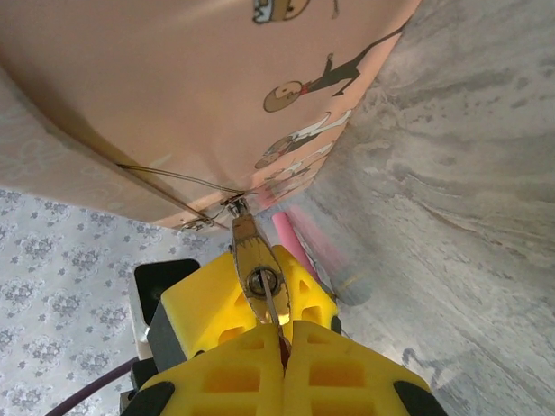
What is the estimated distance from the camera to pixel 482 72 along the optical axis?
0.067 meters

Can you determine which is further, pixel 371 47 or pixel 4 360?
pixel 4 360

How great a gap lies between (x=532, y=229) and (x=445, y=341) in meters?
0.104

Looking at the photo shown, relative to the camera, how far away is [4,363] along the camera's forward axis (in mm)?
619

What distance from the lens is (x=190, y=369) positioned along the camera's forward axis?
2.70 inches

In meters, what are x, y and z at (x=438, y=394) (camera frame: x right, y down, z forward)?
(0.101, 0.118, 0.218)

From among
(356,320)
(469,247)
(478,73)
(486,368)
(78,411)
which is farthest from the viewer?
(78,411)

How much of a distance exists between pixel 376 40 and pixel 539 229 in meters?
0.056

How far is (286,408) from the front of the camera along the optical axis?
56 mm

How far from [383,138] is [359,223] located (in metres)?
0.086

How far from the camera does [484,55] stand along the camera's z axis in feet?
0.213

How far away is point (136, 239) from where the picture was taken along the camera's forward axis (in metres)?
0.647

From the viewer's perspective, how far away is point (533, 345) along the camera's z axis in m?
0.095

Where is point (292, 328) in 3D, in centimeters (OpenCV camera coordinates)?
(0.4, 3.0, 8.7)

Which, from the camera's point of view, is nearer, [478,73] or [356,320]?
[478,73]

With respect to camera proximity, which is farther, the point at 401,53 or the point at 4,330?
the point at 4,330

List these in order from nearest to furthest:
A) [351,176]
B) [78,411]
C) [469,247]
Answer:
[469,247] → [351,176] → [78,411]

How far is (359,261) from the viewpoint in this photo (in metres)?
0.243

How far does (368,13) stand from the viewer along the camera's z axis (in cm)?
7.2

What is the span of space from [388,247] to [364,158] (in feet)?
0.166

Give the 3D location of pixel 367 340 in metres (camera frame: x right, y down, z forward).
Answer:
(0.101, 0.150, 0.395)

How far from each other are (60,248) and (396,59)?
704mm

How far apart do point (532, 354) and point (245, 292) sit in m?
0.084
